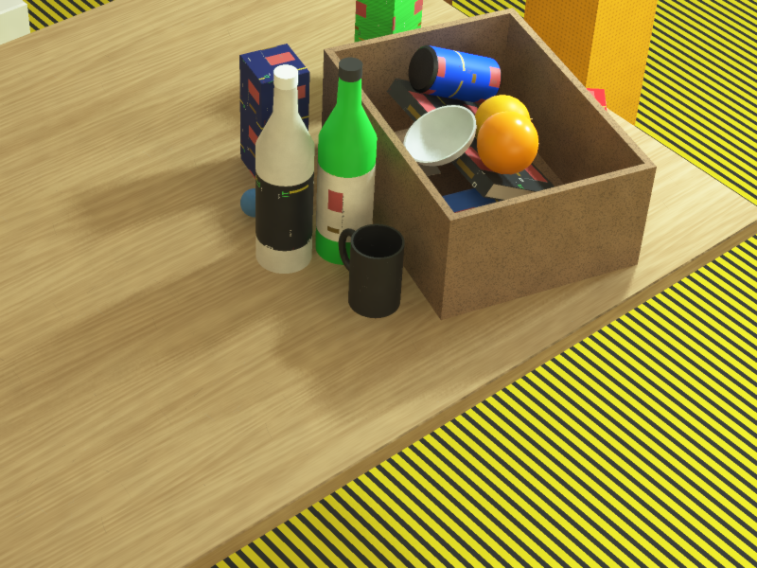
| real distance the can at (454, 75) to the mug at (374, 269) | 35 centimetres |
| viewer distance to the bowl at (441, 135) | 231 centimetres |
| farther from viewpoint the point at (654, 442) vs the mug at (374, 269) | The point at (654, 442) |
